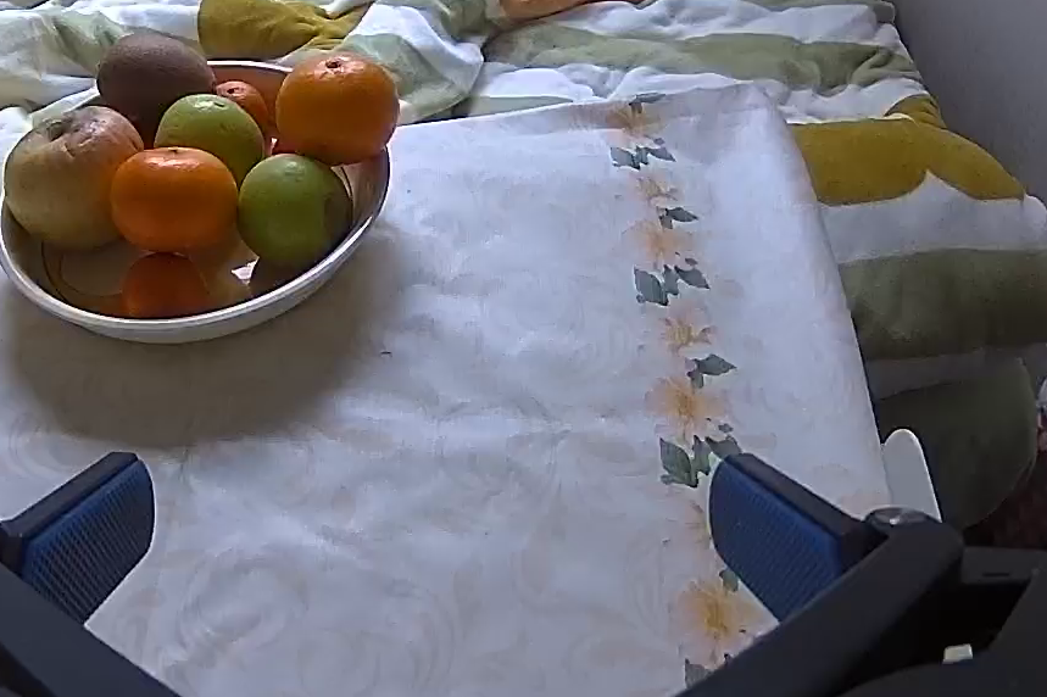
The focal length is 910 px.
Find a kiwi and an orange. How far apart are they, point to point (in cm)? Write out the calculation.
Kiwi: at (144, 68), depth ≈ 44.2 cm
Orange: at (340, 101), depth ≈ 40.6 cm
Gap across the image ≈ 10.8 cm
Depth gap = 44.2 − 40.6 = 3.6 cm
Straight-line distance = √(gap across the image² + depth gap²) = √(10.8² + 3.6²) = 11.4 cm
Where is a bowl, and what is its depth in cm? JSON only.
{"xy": [49, 277], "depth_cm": 40.5}
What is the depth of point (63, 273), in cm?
41.3
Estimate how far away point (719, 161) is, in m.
0.476
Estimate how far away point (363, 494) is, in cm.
34.0
